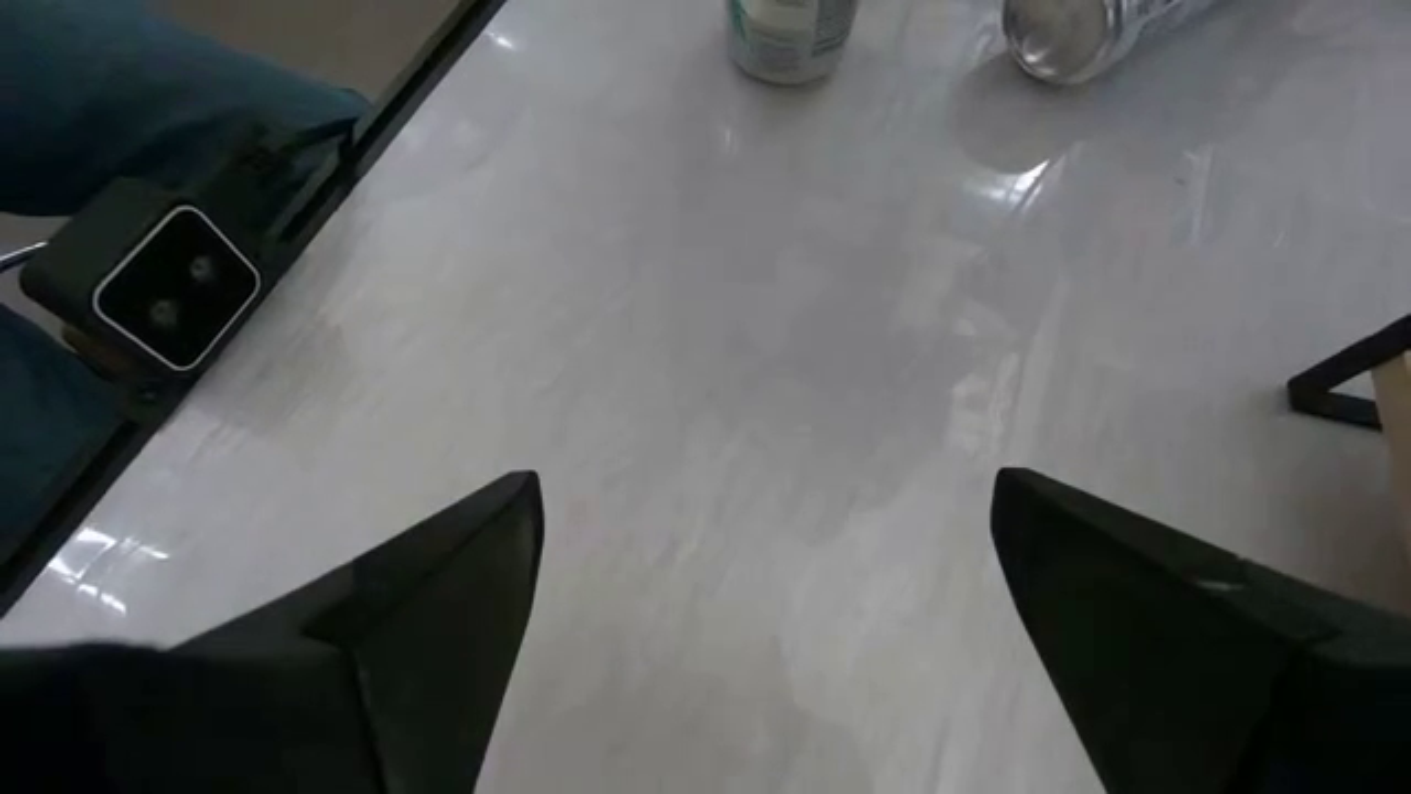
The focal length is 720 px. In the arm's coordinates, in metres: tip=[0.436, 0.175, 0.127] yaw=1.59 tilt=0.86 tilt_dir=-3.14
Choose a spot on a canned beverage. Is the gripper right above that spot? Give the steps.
Canned beverage: pixel (1070, 36)
Spot straight below the gripper: (726, 656)
Gap right in the image ≈ 0.145 m
Gap up in the image ≈ 0.238 m
Image right, in the arm's axes = (cos(yaw), sin(yaw)) = (cos(1.59), sin(1.59)) = (-0.019, 1.000)
Image up, in the arm's axes = (-sin(yaw), cos(yaw)) = (-1.000, -0.019)
Move = gap right * image right + gap up * image up = 0.145 * (-0.019, 1.000) + 0.238 * (-1.000, -0.019) = (-0.241, 0.140) m
New position = tip + move = (0.436, 0.175) + (-0.241, 0.140) = (0.195, 0.315) m
Distance to move = sqrt((-0.241)^2 + 0.140^2) = 0.279 m
Lined up (within 0.02 m)? 0.279 >= 0.02, so no
